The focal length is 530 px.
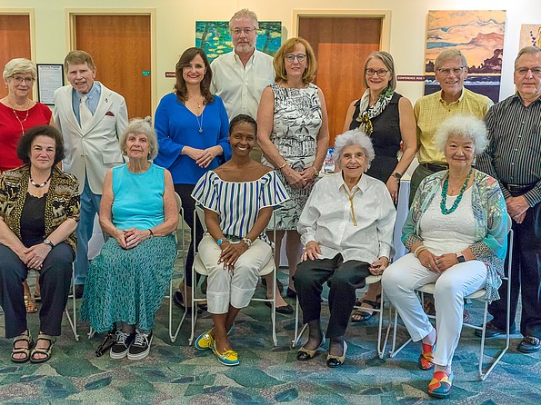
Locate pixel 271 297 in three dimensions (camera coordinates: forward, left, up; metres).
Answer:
(3.50, -0.01, -0.62)

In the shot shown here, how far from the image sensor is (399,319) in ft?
10.8

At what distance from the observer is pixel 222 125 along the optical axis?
3.22m

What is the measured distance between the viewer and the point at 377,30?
622 centimetres

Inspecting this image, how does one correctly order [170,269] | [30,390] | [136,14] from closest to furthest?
[30,390]
[170,269]
[136,14]

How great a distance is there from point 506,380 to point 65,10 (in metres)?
6.01

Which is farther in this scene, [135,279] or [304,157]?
[304,157]

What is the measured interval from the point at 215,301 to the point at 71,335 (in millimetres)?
908

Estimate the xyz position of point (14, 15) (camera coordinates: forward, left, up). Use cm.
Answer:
(644, 306, 223)

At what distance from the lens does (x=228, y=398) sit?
2.33m

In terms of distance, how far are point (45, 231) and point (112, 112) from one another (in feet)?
2.90

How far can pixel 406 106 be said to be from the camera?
9.98ft

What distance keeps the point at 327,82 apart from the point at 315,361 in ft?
14.2

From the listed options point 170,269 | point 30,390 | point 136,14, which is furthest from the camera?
point 136,14

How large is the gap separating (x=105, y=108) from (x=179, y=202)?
2.60 ft

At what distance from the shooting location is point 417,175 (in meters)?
3.19

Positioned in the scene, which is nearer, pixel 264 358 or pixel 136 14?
pixel 264 358

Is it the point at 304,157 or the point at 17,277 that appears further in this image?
the point at 304,157

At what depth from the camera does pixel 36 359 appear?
2.66 meters

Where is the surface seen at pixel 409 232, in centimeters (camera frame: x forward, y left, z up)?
(279, -73, -16)

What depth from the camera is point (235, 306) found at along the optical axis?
273cm

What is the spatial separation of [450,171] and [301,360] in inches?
48.0

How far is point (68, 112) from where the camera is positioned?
10.7 feet
